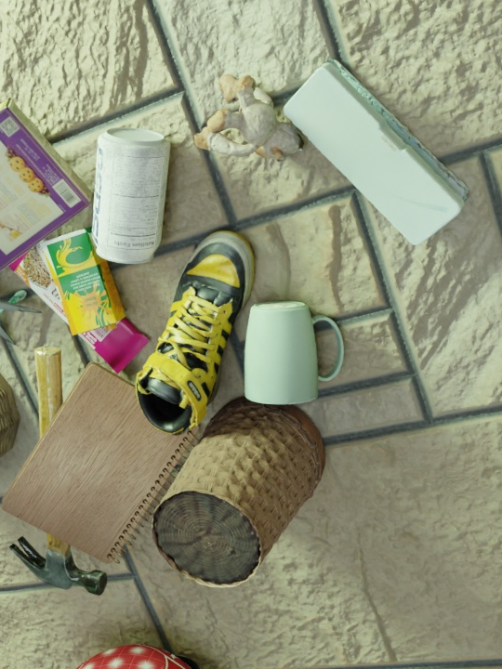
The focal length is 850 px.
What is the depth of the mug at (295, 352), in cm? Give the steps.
Edge pixels: (292, 300), (292, 404)
Real size ≈ 11.5 cm
Apparent size = 404 − 300 = 104 px
Depth = focal length × real size ÷ apparent size = 850 × 11.5 ÷ 104 = 94.0 cm
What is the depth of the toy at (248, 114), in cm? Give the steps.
Edge pixels: (194, 138), (302, 138)
Real size ≈ 11.0 cm
Apparent size = 302 − 194 = 108 px
Depth = focal length × real size ÷ apparent size = 850 × 11.0 ÷ 108 = 86.6 cm
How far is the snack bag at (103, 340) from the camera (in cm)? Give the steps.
Edge pixels: (26, 253), (135, 357)
Real size ≈ 18.6 cm
Apparent size = √((135 − 26)² + (357 − 253)²) = 151 px
Depth = focal length × real size ÷ apparent size = 850 × 18.6 ÷ 151 = 104.7 cm
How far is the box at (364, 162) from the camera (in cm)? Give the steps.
Edge pixels: (305, 80), (449, 222)
Real size ≈ 20.0 cm
Apparent size = √((449 − 305)² + (222 − 80)²) = 202 px
Depth = focal length × real size ÷ apparent size = 850 × 20.0 ÷ 202 = 84.2 cm
